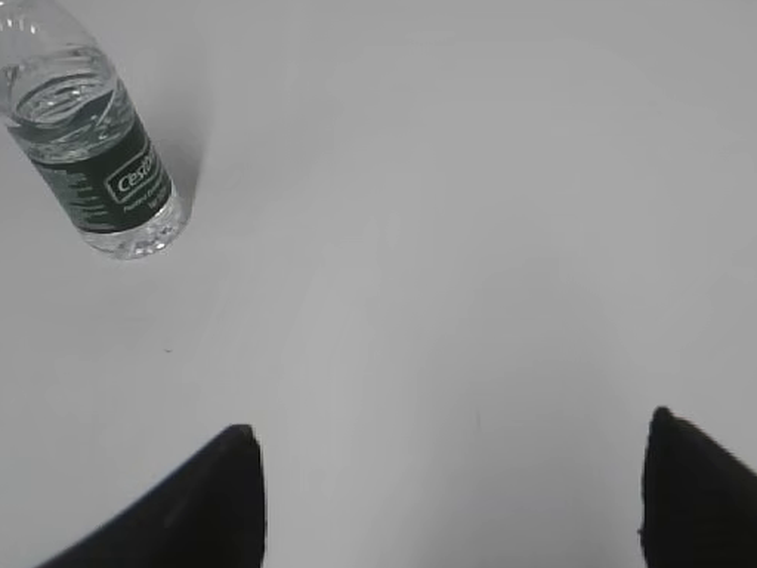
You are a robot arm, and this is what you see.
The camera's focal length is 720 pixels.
does the bottle fall within 20 centimetres of gripper tips
True or false?
false
